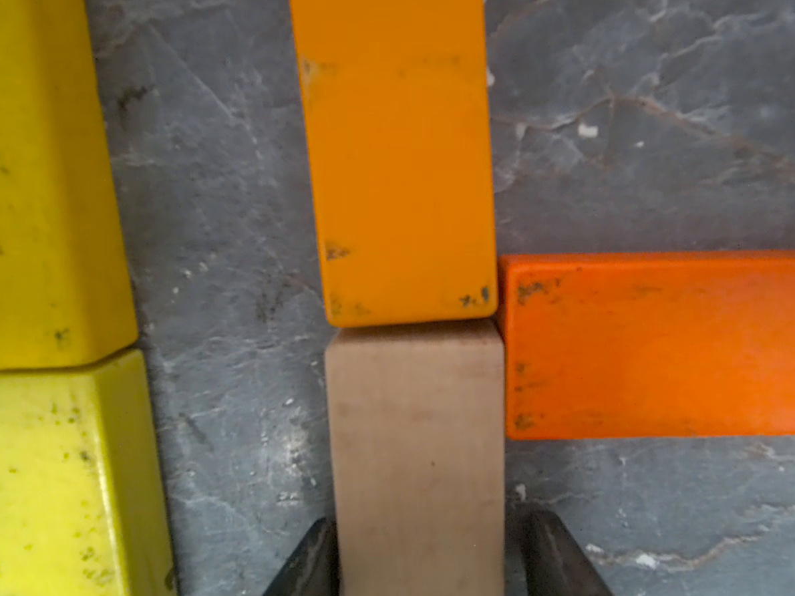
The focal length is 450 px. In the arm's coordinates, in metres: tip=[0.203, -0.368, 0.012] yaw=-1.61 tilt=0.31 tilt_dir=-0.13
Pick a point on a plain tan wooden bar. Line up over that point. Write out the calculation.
Plain tan wooden bar: pixel (419, 469)
Spot straight below the gripper: (431, 550)
Gap right in the picture ≈ -0.003 m
Gap up in the picture ≈ 0.026 m
Picture right, in the arm's axes = (cos(yaw), sin(yaw)) = (cos(-1.61), sin(-1.61)) = (-0.039, -0.999)
Picture up, in the arm's axes = (-sin(yaw), cos(yaw)) = (0.999, -0.039)
Move = gap right × picture right + gap up × picture up = -0.003 × (-0.039, -0.999) + 0.026 × (0.999, -0.039) = (0.026, 0.002) m
Goal = tip + move = (0.203, -0.368) + (0.026, 0.002) = (0.229, -0.366) m
Distance to move = √(0.026² + 0.002²) = 0.026 m
Already lined up (within 0.02 m)? 0.026 ≥ 0.02, so no
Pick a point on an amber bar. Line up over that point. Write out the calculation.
Amber bar: pixel (394, 121)
Spot straight below the gripper: (431, 550)
Gap right in the picture ≈ -0.006 m
Gap up in the picture ≈ 0.079 m
Picture right, in the arm's axes = (cos(yaw), sin(yaw)) = (cos(-1.61), sin(-1.61)) = (-0.039, -0.999)
Picture up, in the arm's axes = (-sin(yaw), cos(yaw)) = (0.999, -0.039)
Move = gap right × picture right + gap up × picture up = -0.006 × (-0.039, -0.999) + 0.079 × (0.999, -0.039) = (0.079, 0.003) m
Goal = tip + move = (0.203, -0.368) + (0.079, 0.003) = (0.282, -0.365) m
Distance to move = √(0.079² + 0.003²) = 0.079 m
Already lined up (within 0.02 m)? 0.079 ≥ 0.02, so no
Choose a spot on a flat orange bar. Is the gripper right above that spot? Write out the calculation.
Flat orange bar: pixel (776, 343)
Spot straight below the gripper: (431, 550)
Gap right in the picture ≈ 0.056 m
Gap up in the picture ≈ 0.046 m
Picture right, in the arm's axes = (cos(yaw), sin(yaw)) = (cos(-1.61), sin(-1.61)) = (-0.039, -0.999)
Picture up, in the arm's axes = (-sin(yaw), cos(yaw)) = (0.999, -0.039)
Move = gap right × picture right + gap up × picture up = 0.056 × (-0.039, -0.999) + 0.046 × (0.999, -0.039) = (0.044, -0.058) m
Goal = tip + move = (0.203, -0.368) + (0.044, -0.058) = (0.247, -0.426) m
Distance to move = √(0.044² + (-0.058)²) = 0.073 m
Lined up (within 0.02 m)? 0.073 ≥ 0.02, so no
